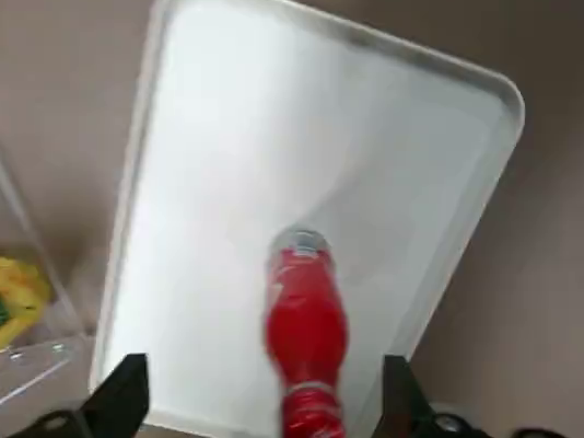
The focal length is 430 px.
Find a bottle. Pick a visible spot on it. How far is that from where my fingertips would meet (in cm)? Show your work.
Where the fingertips would meet: at (268, 365), depth ≈ 15.6 cm
Bottle: at (306, 320), depth ≈ 24.9 cm
Ahead = object depth - fingertip depth = 24.9 - 15.6 = 9.3 cm
Right of the fingertips ≈ 1.8 cm
Down from the fingertips ≈ 0.4 cm
Distance = √(ahead² + right² + down²) = √(9.3² + 1.8² + 0.4²) = 9.5 cm
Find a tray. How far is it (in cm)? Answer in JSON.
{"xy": [284, 114], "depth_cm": 30.9}
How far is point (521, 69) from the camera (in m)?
0.300
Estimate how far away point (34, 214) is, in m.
0.336
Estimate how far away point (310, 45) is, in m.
0.293
